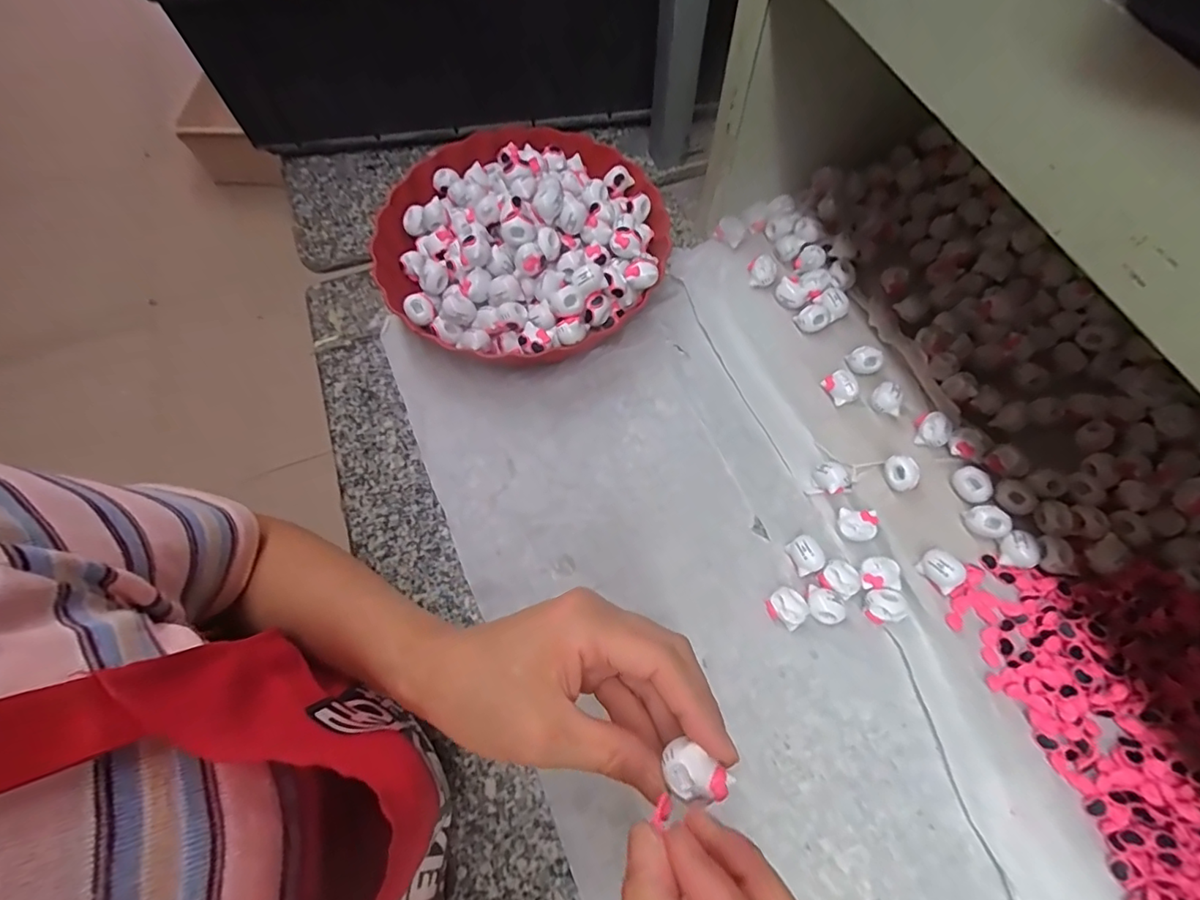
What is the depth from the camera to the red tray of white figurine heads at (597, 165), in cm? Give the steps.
Opposite edges: (370, 245), (671, 245)
Actual span across the line of sight ≈ 26.1 cm
Span in the image = 671 − 370 = 301 px
Focal length ≈ 530 px
Depth = focal length × actual span ÷ span in the image = 530 × 26.1 ÷ 301 = 46.0 cm
